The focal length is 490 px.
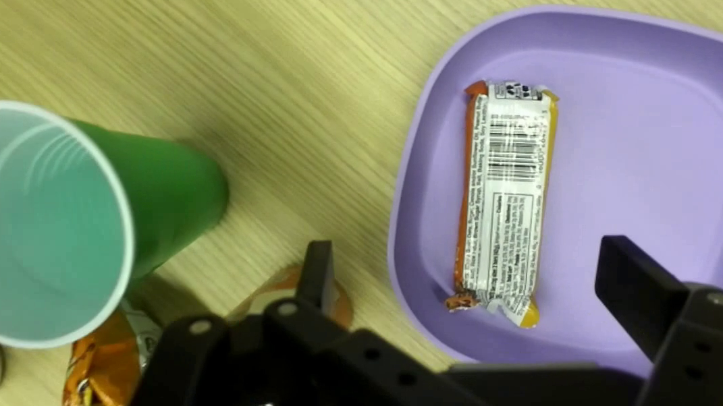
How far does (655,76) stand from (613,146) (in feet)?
0.131

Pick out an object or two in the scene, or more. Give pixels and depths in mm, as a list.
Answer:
- purple tray [653,140]: 252 mm
- granola bar [507,201]: 239 mm

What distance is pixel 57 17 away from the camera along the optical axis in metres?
0.294

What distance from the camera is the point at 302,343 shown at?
0.325 feet

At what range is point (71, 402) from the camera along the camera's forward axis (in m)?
0.259

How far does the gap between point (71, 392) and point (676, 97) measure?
345mm

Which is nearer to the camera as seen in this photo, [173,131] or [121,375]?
[121,375]

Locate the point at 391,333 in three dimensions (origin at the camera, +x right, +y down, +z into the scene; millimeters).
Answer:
(18, 77, 290)

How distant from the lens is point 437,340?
254 mm

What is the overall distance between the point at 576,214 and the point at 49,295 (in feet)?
0.846

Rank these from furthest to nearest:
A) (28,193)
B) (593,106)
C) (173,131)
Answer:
(173,131), (593,106), (28,193)

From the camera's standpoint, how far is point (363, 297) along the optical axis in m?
0.290

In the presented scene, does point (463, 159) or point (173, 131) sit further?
point (173, 131)

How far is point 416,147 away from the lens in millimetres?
248

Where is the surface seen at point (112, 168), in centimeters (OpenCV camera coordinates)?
(-8.6, -1.2, 17.3)

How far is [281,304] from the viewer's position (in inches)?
4.51

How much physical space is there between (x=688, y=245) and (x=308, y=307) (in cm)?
23.5

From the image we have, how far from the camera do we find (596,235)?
0.263 metres
